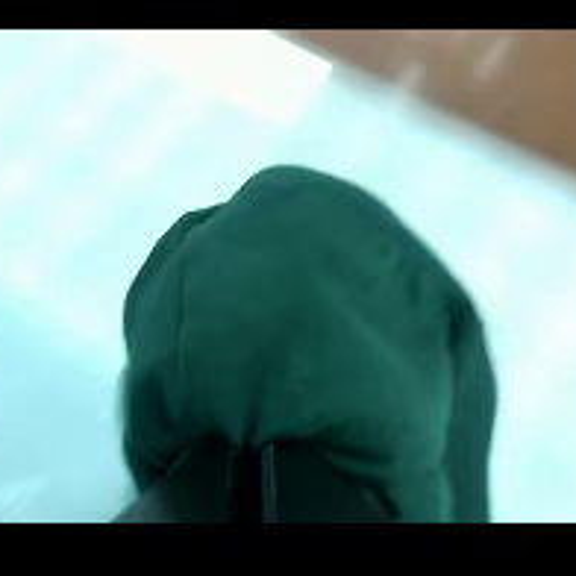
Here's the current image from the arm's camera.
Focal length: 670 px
Question: Q: distance between point <45, 371> and point <545, 310>? In centimetres, please.
Answer: 40.4 cm

Question: closer one? point <42, 83> / point <545, 310>
Answer: point <545, 310>

Question: Guess how far point <451, 254> is from the lens. In centimetres, please.
Answer: 57.1 cm

Question: How far off is point <462, 127> from point <271, 151>? In centimetres, please.
Answer: 17.1 cm

